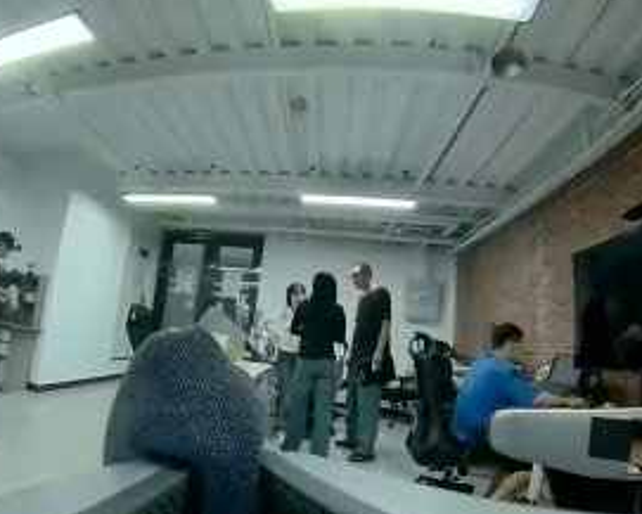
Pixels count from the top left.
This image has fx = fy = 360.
### Check: pixel 529,280 nearer than 5.7ft to camera?
No.

### How far off is pixel 3,174 from whoever took this picture? Use feet. Reply in plain English.
That's 11.1ft.

### Guess how far pixel 546,273 is from the lens. Use feet. Reply in plain English.
It's 11.2ft away.

### distance from camera to pixel 460,323? Use feet. Reply in plain English.
Maybe 17.4ft.

### Estimate the distance that separates pixel 460,323 and pixel 138,121. Use feet. Reply in plain English.
The distance is about 16.3ft.

### At what distance from the camera does pixel 524,164 appear? Use feet. Reply in plain English.
Depth: 12.4ft.

### How much distance separates the camera from pixel 138,121? Use feet. Reply in plain English.
Roughly 10.5ft from the viewpoint.

